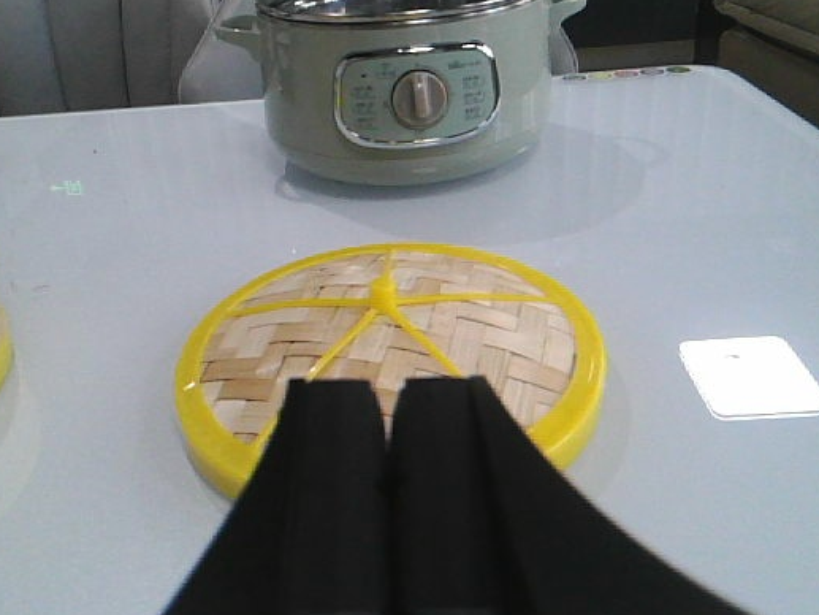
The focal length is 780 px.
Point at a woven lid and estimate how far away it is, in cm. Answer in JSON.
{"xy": [401, 341], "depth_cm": 37.9}
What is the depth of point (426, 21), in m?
0.547
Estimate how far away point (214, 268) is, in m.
0.538
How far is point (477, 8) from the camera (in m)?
0.558
